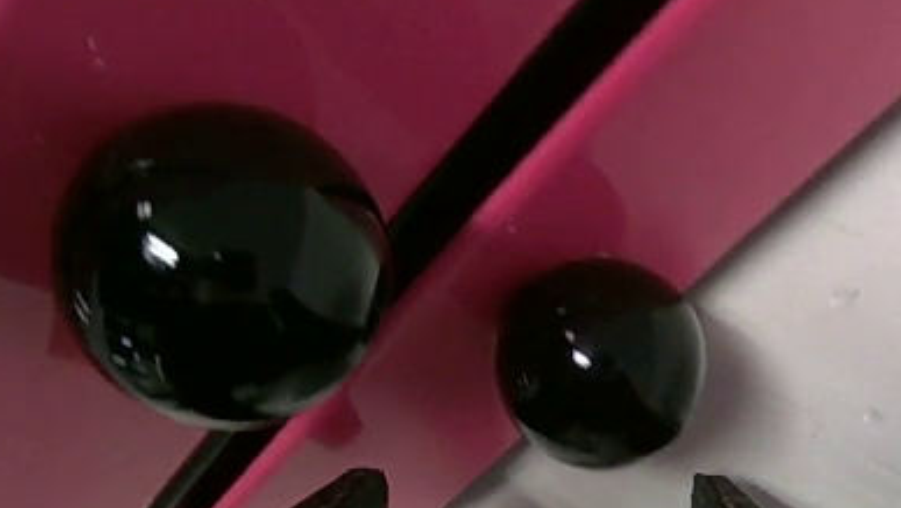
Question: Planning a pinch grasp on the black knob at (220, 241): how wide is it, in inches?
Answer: 1.2 inches.

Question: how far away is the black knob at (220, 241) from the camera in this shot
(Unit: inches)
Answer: 3.2 inches.

